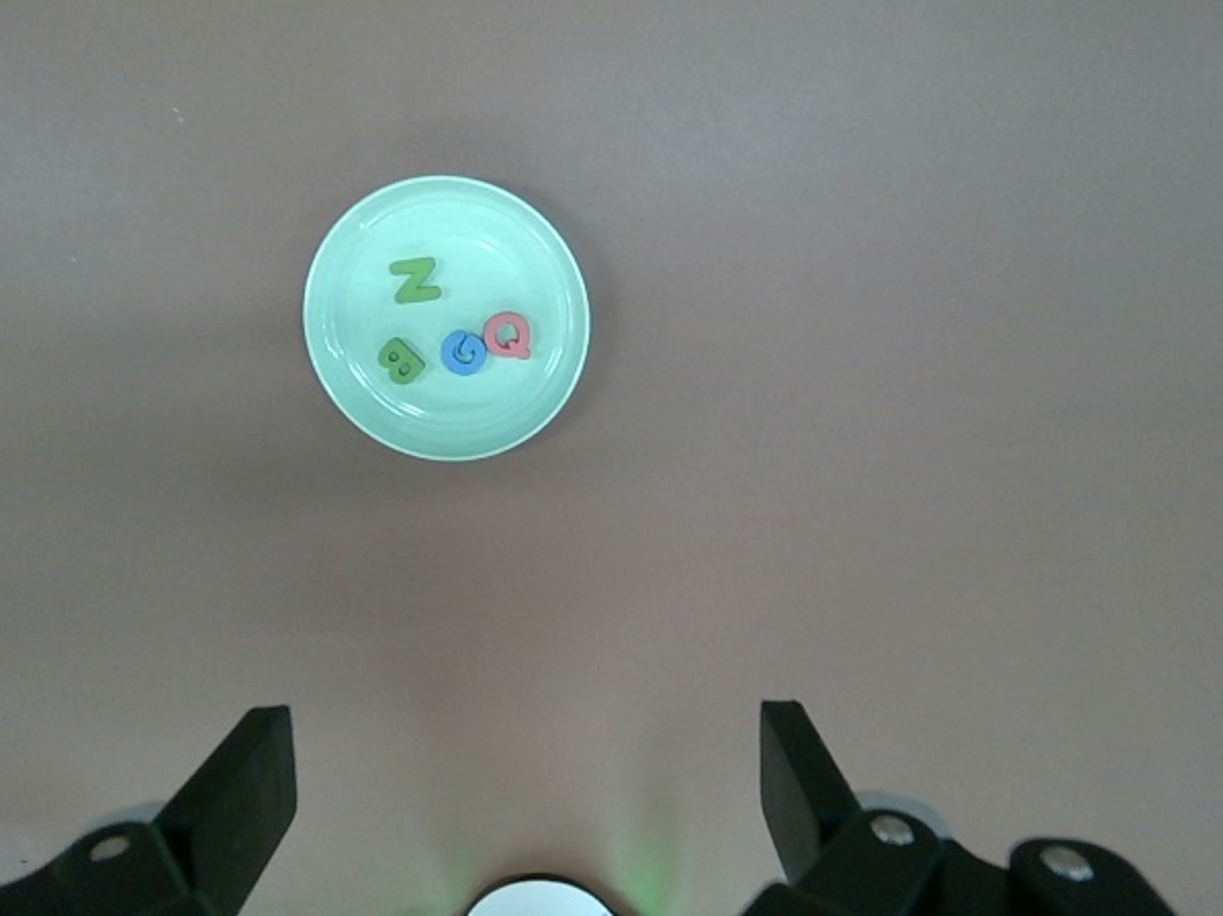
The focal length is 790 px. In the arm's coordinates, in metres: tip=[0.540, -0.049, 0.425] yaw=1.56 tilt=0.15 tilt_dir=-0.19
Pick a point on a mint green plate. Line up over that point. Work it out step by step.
Mint green plate: at (436, 256)
Where the gripper would land: (572, 361)
Error right in the picture ≈ -0.095 m
Error up in the picture ≈ 0.074 m
Picture right, in the arm's axes = (cos(yaw), sin(yaw)) = (cos(1.56), sin(1.56)) = (0.011, 1.000)
Picture up, in the arm's axes = (-sin(yaw), cos(yaw)) = (-1.000, 0.011)
Move = error right · picture right + error up · picture up = -0.095 · (0.011, 1.000) + 0.074 · (-1.000, 0.011) = (-0.075, -0.094) m
Target = tip + move = (0.540, -0.049) + (-0.075, -0.094) = (0.465, -0.143) m
Distance to move = √((-0.075)² + (-0.094)²) = 0.120 m
Lined up already (within 0.02 m)? 0.120 ≥ 0.02, so no
